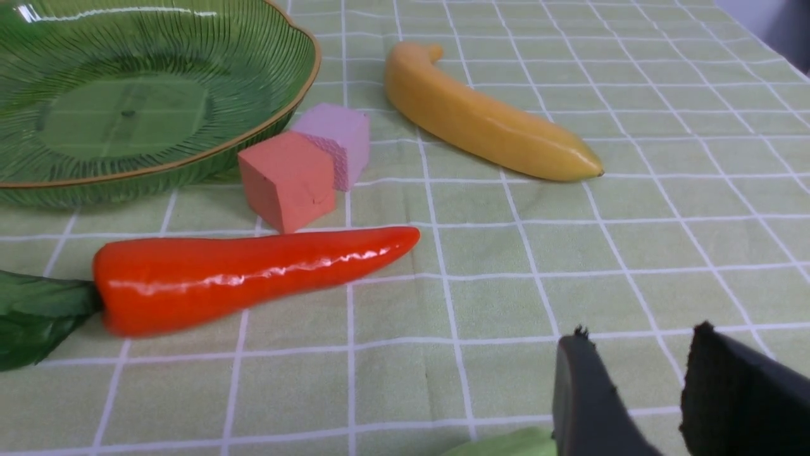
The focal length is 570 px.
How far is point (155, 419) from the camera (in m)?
0.224
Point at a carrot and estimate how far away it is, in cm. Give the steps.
Pixel: (178, 282)
Edges: (99, 291), (383, 266)
Span in pixels = sqrt((383 - 99)**2 + (291 - 266)**2) = 285 px
True span ~ 12.1 cm
Depth = focal length * true span / span in pixels = 570 * 12.1 / 285 = 24.2 cm
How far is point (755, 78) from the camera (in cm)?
42.4
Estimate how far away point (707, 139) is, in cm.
37.1
